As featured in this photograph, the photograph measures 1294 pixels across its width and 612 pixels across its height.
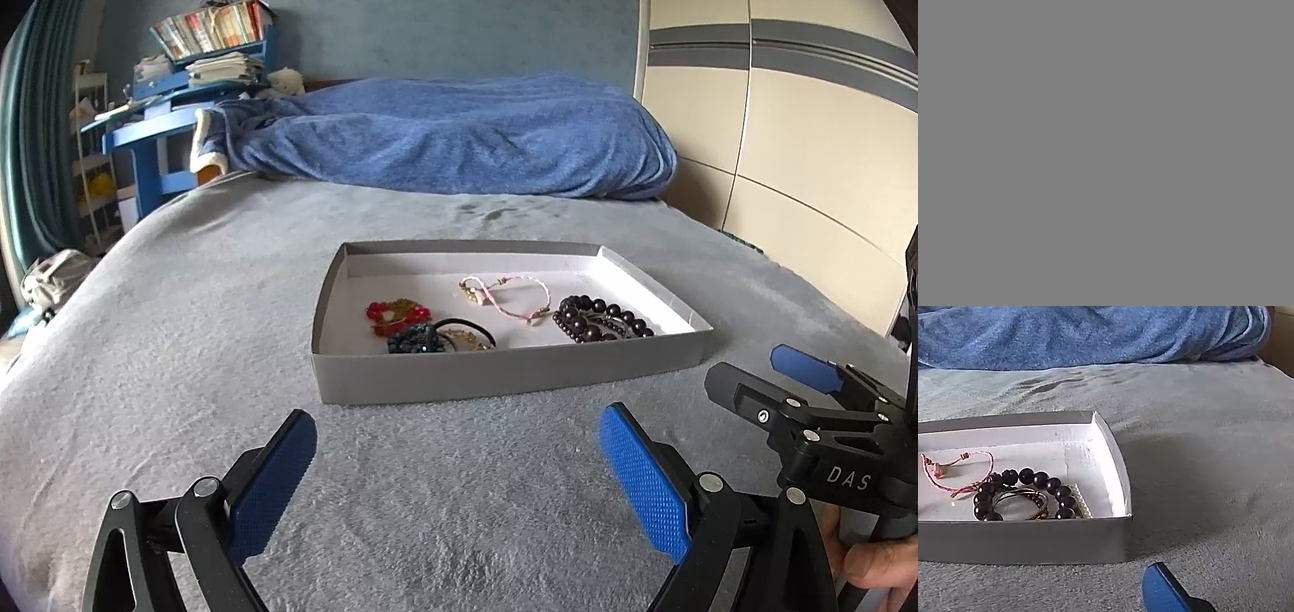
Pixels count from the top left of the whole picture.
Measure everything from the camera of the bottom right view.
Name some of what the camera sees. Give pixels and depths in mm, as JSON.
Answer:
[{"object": "blue blanket", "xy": [1068, 317], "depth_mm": 825}]

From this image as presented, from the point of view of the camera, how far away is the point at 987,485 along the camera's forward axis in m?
0.246

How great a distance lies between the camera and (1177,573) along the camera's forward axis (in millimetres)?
191

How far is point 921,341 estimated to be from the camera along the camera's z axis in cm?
79.3

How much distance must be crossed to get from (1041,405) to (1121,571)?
13.16 inches

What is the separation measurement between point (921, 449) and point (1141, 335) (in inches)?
26.12

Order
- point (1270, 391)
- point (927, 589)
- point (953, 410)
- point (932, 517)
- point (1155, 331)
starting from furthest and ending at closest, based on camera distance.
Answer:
point (1155, 331) > point (1270, 391) > point (953, 410) > point (932, 517) > point (927, 589)

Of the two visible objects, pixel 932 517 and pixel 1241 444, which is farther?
pixel 1241 444

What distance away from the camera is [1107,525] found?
0.588 feet

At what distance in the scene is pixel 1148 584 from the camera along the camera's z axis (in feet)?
0.374

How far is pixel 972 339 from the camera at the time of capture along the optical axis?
817mm

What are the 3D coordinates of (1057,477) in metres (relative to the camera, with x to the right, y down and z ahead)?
(-0.040, 0.016, 0.261)

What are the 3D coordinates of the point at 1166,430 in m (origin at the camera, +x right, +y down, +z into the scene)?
(0.077, -0.035, 0.398)

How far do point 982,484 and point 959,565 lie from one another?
82mm

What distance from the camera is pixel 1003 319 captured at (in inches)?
32.06

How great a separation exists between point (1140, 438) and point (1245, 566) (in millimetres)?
210

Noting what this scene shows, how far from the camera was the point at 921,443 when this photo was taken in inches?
12.91

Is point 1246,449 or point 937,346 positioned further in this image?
point 937,346
